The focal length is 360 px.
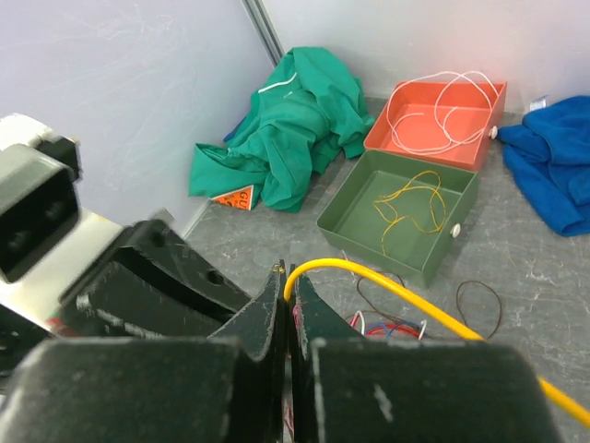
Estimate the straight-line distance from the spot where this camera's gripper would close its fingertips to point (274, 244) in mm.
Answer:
548

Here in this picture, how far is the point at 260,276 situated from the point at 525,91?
57.7 cm

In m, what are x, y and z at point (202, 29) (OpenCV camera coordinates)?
(-0.194, -0.411, 0.765)

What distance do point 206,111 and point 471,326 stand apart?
27.19 inches

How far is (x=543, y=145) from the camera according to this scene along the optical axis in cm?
54.5

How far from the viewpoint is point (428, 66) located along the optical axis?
70.5 cm

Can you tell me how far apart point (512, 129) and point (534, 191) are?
119 mm

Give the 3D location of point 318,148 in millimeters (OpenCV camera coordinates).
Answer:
(51, -150, 730)

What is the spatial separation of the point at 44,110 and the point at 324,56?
20.37 inches

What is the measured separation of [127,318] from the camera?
149mm

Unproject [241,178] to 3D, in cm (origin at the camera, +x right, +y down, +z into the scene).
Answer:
(-10.7, -9.0, 74.2)

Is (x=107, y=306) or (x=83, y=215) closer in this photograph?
(x=107, y=306)

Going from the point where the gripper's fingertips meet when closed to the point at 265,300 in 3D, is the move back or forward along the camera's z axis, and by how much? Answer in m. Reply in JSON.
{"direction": "back", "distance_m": 0.046}

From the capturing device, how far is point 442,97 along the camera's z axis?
2.274ft

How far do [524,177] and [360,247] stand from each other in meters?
0.280

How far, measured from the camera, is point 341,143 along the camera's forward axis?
0.703 m

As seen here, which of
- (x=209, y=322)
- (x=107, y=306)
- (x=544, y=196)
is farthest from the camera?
(x=544, y=196)

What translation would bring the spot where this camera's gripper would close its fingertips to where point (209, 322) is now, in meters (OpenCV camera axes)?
(-0.037, 0.026, 0.018)

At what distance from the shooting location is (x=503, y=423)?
0.095 ft

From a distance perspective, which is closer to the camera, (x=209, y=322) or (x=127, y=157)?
(x=209, y=322)

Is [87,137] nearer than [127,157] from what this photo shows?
Yes

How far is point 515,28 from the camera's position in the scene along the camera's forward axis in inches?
22.05

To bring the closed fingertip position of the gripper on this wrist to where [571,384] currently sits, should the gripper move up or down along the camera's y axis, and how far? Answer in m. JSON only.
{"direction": "down", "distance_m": 0.167}

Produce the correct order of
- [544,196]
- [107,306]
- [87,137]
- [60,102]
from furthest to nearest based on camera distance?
1. [87,137]
2. [60,102]
3. [544,196]
4. [107,306]

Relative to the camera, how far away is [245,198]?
76.2 cm

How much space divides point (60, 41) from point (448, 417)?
75.4 cm

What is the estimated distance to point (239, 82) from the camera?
0.878 m
